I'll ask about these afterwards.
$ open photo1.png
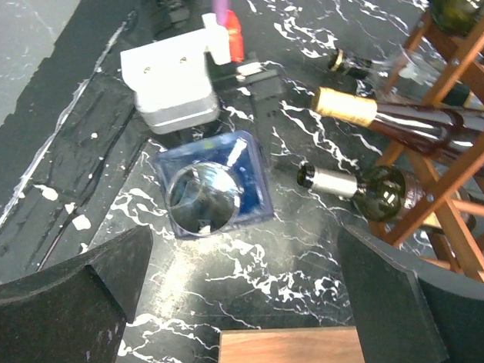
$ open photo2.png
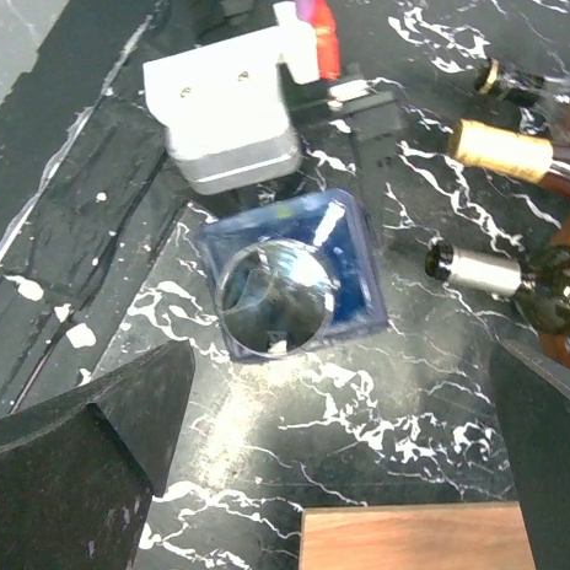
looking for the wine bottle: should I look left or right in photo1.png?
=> Right
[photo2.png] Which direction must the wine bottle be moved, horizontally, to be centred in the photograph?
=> Left
